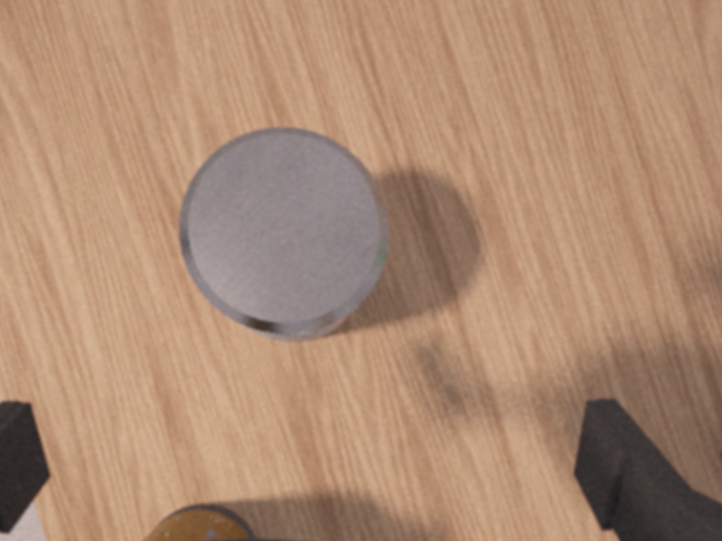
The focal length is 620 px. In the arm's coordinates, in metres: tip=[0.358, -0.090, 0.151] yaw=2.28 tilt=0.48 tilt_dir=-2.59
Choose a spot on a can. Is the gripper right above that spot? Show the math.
Can: at (284, 232)
Spot straight below the gripper: (309, 389)
Gap right in the image ≈ -0.010 m
Gap up in the image ≈ 0.060 m
Image right, in the arm's axes = (cos(yaw), sin(yaw)) = (cos(2.28), sin(2.28)) = (-0.651, 0.759)
Image up, in the arm's axes = (-sin(yaw), cos(yaw)) = (-0.759, -0.651)
Move = gap right · image right + gap up · image up = -0.010 · (-0.651, 0.759) + 0.060 · (-0.759, -0.651) = (-0.039, -0.047) m
New position = tip + move = (0.358, -0.090) + (-0.039, -0.047) = (0.319, -0.137) m
Distance to move = √((-0.039)² + (-0.047)²) = 0.061 m
Lined up (within 0.02 m)? 0.061 ≥ 0.02, so no
